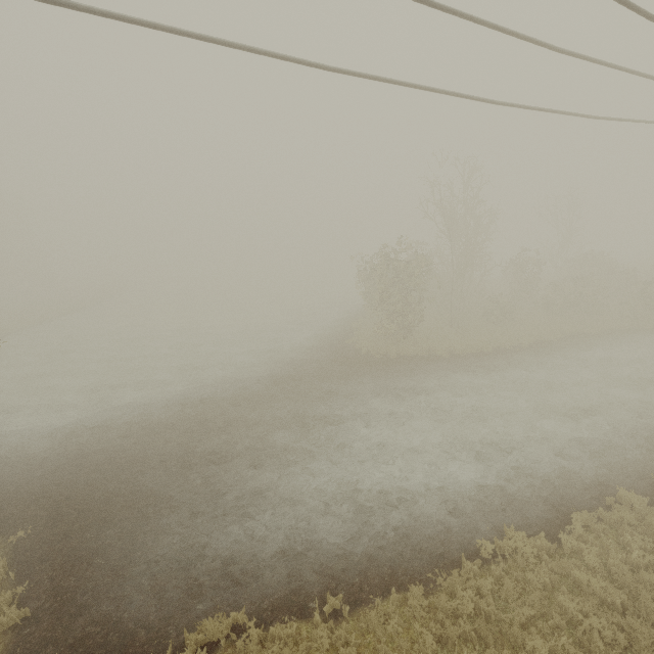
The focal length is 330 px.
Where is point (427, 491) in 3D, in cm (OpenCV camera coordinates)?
(335, 545, 1087)

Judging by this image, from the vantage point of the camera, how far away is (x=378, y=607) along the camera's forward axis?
7.20m

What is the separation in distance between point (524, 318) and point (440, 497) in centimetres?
1939

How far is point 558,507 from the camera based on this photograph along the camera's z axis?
32.1 ft

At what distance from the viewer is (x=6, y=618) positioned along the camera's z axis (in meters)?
7.83

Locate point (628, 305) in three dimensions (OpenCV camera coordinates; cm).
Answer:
(2112, -154, 2288)

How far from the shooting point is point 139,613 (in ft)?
26.0

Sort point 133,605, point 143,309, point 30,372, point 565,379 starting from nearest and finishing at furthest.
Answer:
point 133,605 → point 565,379 → point 30,372 → point 143,309

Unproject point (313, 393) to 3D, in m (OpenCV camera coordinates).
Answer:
(-0.73, 3.56, 17.39)

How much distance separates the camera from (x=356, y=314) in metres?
31.0

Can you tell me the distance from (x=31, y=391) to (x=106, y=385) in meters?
4.83

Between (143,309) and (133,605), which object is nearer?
(133,605)

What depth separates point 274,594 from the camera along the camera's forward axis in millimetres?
8109

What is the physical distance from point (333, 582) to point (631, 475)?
33.4 feet

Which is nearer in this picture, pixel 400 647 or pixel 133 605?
pixel 400 647

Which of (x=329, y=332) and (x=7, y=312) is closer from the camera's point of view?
(x=329, y=332)

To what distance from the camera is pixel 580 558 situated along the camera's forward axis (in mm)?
8242

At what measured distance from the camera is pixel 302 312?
111 ft

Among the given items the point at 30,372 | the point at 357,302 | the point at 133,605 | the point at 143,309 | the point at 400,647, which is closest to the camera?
the point at 400,647

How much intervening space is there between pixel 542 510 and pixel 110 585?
1224cm

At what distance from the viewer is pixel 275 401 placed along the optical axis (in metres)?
17.0

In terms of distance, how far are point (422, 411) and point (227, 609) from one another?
10.5m
